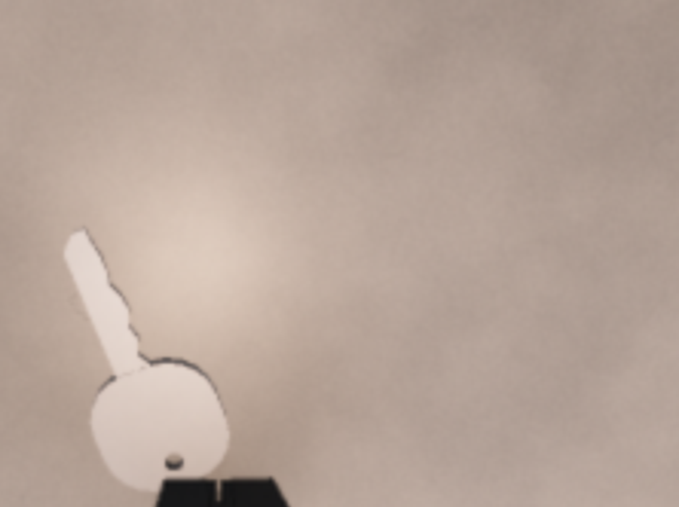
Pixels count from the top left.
Compute the depth of the key near (145, 392) in camera coordinates. Use centimetres. Return JSON.
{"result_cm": 15.3}
camera to the surface at (558, 108) distance pls
Use centimetres. Return JSON.
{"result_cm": 16.3}
So how far away from us is the surface at (432, 310) in this picture, in centimetres? Return JSON.
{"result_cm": 16.6}
Give me the range from the camera to the surface at (380, 416). Use centimetres. Return JSON.
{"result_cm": 16.8}
Estimate depth: the surface at (469, 47). Use centimetres. Return JSON.
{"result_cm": 15.7}
Quick one: depth of the surface at (322, 364), in centimetres? Return JSON.
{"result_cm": 16.3}
